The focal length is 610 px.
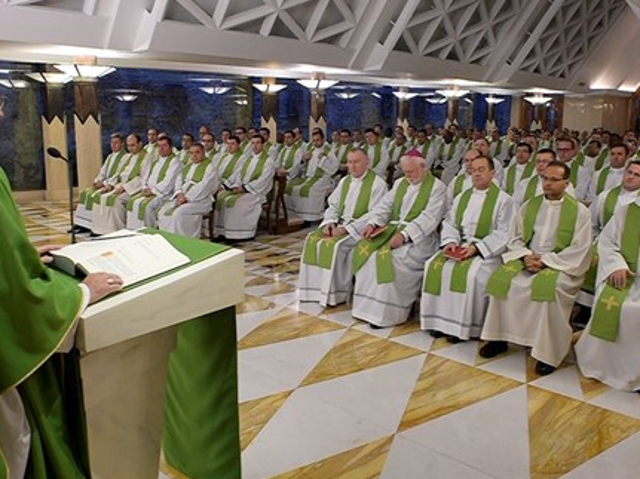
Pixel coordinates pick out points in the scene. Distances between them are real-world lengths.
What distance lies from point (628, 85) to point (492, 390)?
89.3 ft

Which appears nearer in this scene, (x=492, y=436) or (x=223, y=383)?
(x=223, y=383)

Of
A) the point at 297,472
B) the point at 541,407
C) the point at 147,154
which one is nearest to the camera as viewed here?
the point at 297,472

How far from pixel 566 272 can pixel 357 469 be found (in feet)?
7.72

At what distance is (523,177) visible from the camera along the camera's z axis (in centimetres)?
802

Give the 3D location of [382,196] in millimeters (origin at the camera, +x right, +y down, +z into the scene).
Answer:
(636, -442, 6238)

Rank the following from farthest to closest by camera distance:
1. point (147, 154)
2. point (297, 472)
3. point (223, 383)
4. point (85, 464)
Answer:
point (147, 154), point (297, 472), point (223, 383), point (85, 464)

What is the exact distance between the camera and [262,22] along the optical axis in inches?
430

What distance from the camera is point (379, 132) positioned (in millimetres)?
13632

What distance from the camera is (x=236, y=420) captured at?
272cm

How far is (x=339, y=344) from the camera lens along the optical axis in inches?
198

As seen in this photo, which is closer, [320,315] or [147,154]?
[320,315]

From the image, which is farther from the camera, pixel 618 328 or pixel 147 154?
pixel 147 154

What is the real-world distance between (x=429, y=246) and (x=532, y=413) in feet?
7.37

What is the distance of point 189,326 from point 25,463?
899mm

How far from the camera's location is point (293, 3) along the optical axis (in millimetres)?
10932

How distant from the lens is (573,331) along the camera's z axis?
17.4ft

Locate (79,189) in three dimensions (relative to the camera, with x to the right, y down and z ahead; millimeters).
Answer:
(-5389, -1136, 13692)

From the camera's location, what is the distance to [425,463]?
3315mm

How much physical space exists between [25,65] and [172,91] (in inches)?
151

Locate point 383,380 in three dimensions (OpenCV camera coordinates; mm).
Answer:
(448, 987, 4350)

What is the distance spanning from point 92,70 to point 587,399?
288 inches

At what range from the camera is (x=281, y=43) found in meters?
11.3
